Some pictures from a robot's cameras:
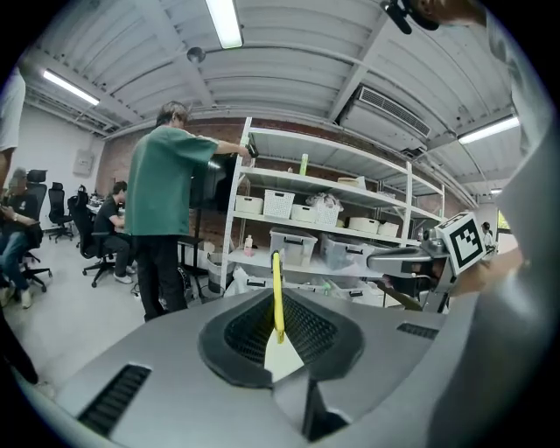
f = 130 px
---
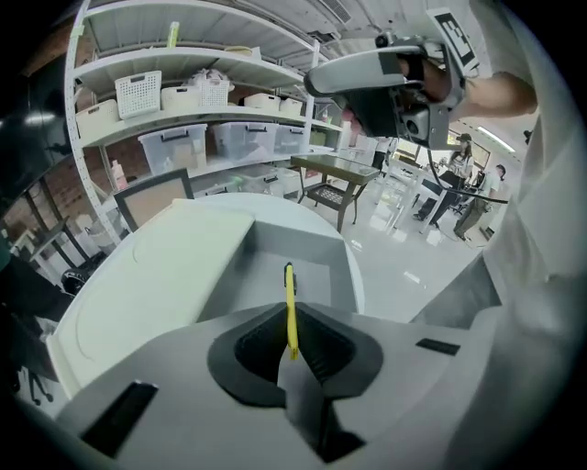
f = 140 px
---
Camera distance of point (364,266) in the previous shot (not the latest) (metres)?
1.12
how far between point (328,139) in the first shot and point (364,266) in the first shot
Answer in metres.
1.85
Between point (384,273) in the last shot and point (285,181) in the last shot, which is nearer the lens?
point (384,273) in the last shot
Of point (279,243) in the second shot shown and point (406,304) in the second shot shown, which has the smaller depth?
point (279,243) in the second shot shown
